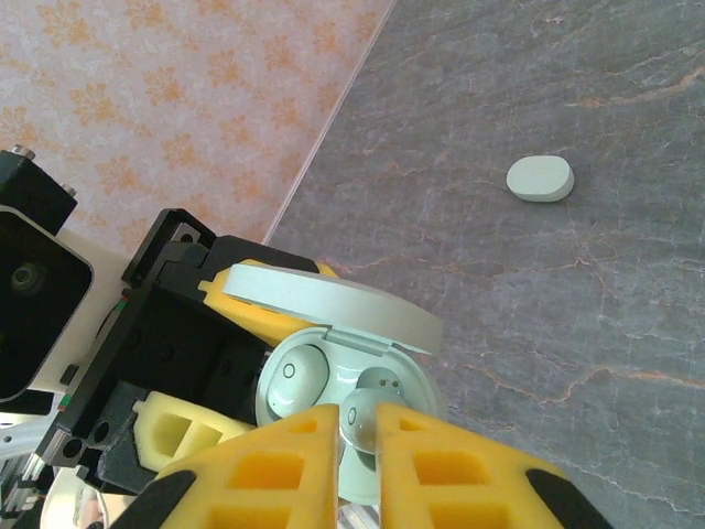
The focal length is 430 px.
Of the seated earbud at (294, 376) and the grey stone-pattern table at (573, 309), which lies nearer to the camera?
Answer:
the seated earbud
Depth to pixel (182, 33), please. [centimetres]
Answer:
59.4 centimeters
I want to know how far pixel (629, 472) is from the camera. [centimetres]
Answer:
31.2 centimeters
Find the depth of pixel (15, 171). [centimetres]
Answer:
11.8 centimeters
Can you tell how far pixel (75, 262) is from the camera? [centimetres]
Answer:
13.7 centimeters
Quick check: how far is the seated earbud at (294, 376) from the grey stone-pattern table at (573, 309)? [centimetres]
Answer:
32.3 centimeters
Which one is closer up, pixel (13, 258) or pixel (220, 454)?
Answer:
pixel (220, 454)
